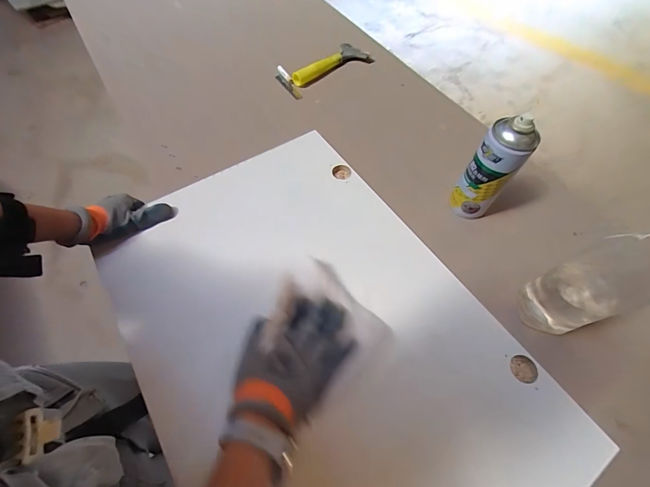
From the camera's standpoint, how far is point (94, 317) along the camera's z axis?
145.0 cm

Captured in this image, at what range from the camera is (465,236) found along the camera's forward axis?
22.45 inches

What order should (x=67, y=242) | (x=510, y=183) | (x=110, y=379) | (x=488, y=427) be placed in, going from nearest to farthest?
(x=488, y=427) → (x=67, y=242) → (x=110, y=379) → (x=510, y=183)

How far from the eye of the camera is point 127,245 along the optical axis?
47.2 cm

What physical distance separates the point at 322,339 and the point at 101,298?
4.973ft

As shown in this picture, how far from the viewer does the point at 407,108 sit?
0.77 m

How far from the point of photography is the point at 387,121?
86.3 centimetres

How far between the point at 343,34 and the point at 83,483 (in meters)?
0.92

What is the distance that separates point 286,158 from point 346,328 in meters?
0.32

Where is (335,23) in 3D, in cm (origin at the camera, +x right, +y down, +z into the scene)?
(2.6, -54.3, 76.5)

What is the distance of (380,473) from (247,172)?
1.592 feet

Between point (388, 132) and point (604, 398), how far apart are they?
1412mm

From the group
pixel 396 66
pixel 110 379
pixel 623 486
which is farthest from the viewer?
pixel 623 486

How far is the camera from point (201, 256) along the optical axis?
0.49m

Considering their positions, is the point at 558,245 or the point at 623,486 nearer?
the point at 558,245

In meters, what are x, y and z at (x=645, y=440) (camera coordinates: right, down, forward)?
(1.242, 0.762, 1.203)

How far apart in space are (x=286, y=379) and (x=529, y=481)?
0.29 metres

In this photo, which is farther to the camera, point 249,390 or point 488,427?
point 488,427

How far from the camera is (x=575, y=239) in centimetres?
53.0

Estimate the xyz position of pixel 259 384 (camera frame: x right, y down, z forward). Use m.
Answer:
(-0.069, 0.148, 0.326)

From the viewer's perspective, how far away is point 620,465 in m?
1.24

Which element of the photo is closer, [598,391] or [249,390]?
[249,390]

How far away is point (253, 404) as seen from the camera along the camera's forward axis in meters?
0.31
